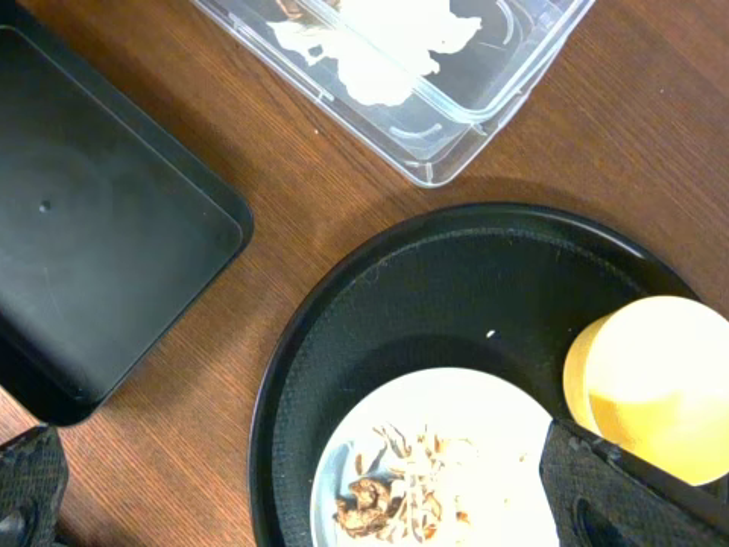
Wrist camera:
<question>Tell me the name of whichever is closer to the gripper's fingertips, the pale plate located at 459,403 or the yellow bowl located at 672,388.</question>
<answer>pale plate</answer>
<question>Which side of the image would the yellow bowl located at 672,388 move toward on its way to the shallow black bin located at 34,228, the left or the right?</question>
<answer>left</answer>
<question>Should the yellow bowl located at 672,388 go down or up in the frame in order to reach the shallow black bin located at 34,228?</question>
<answer>up</answer>
<question>Looking at this image, if the gripper moves 10 centimetres forward, will the fingertips travel beyond the shallow black bin located at 34,228? Reply YES or NO.</question>
<answer>NO</answer>
